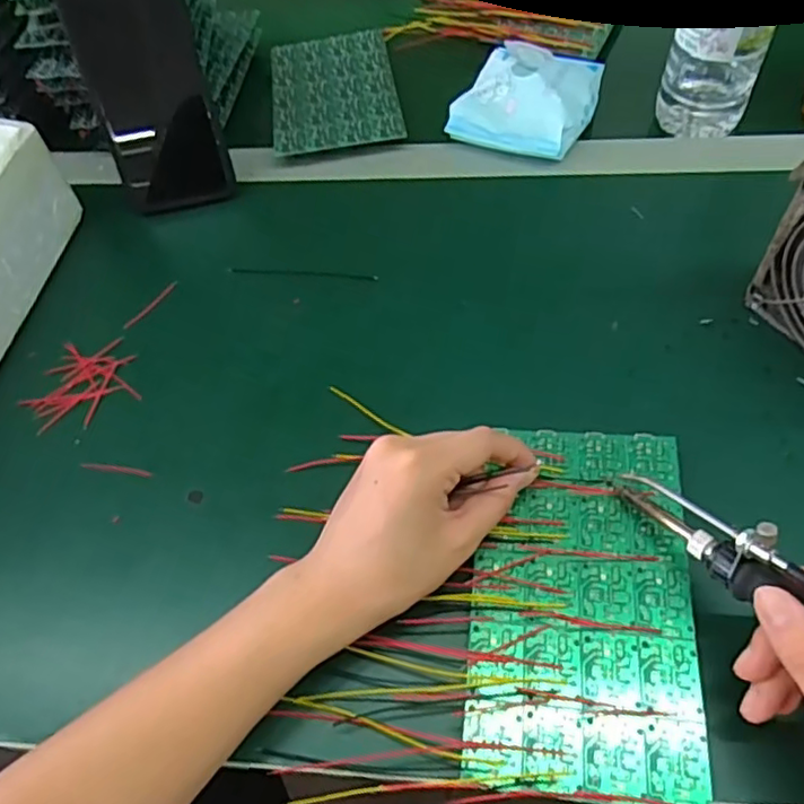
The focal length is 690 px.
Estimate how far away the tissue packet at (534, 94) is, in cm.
52.5
